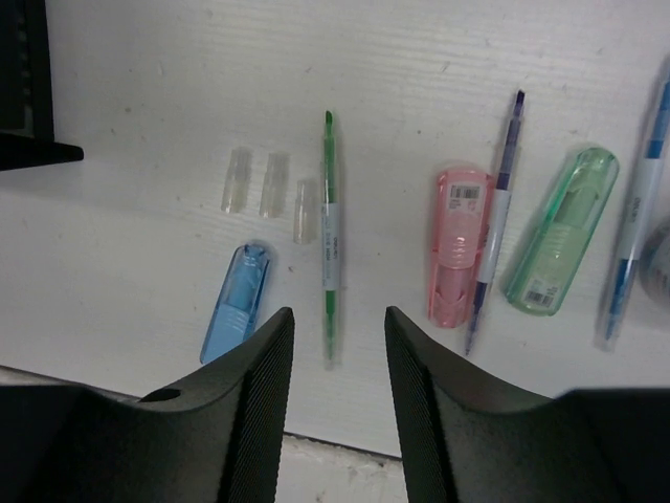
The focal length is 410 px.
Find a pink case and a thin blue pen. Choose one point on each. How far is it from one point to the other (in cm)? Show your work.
Pink case: pixel (464, 186), depth: about 19.7 cm
Thin blue pen: pixel (504, 194), depth: about 20.0 cm
Gap in the image plane: about 2.1 cm
Depth gap = 20.0 - 19.7 = 0.3 cm
Straight-line distance = sqrt(gap in the image plane^2 + depth gap^2) = sqrt(2.1^2 + 0.3^2) = 2.1 cm
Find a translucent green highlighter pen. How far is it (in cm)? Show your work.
Location: (331, 206)
Edge pixels: (329, 111), (333, 364)
Apparent span = sqrt((333 - 329)^2 + (364 - 111)^2) = 253 px
Actual span: about 14.4 cm
Depth = focal length * actual span / apparent span = 410 * 14.4 / 253 = 23.3 cm
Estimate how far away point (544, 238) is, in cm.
20.0
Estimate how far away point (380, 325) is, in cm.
23.9
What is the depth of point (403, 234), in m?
0.22
